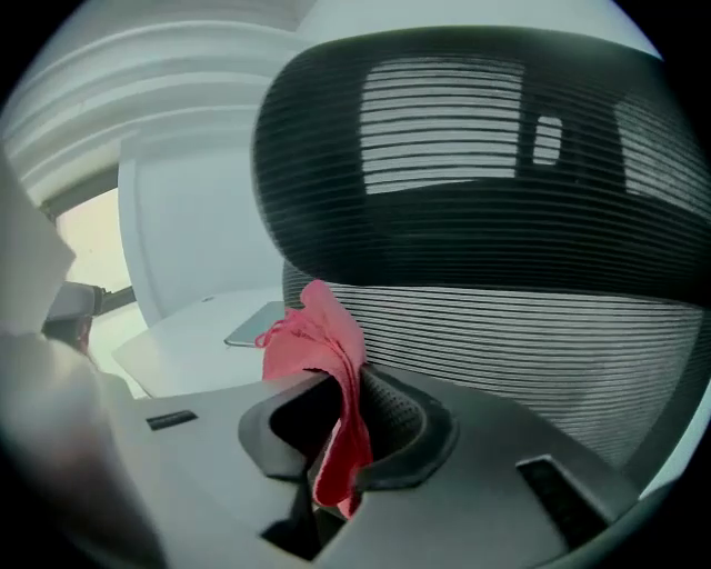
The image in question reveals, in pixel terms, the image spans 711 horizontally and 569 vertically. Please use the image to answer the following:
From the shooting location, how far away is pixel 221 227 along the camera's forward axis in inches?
29.76

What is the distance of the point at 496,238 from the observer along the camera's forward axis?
6.2 centimetres

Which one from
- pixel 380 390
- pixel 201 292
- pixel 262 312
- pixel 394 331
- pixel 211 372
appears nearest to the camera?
pixel 380 390

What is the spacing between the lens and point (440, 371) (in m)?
0.105

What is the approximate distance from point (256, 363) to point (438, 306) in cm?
31.7

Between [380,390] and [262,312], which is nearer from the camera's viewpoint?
[380,390]

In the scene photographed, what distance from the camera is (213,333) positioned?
0.368m

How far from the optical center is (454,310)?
0.324ft

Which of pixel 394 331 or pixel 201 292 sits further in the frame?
pixel 201 292

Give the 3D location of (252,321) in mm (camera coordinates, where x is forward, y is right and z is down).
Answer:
(404, -277, 106)

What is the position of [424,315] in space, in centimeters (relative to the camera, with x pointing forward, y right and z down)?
(10.8, 4.7, 2.2)

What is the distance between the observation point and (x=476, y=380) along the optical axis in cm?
9.3

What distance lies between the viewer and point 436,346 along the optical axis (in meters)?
0.106

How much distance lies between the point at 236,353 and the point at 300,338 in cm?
29.3

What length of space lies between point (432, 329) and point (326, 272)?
80 millimetres

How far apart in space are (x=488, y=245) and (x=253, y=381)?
0.329 m

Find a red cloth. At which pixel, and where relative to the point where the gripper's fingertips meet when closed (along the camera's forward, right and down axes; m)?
(323,357), offset (-0.002, -0.014, -0.003)

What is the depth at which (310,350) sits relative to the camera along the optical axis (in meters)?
0.111
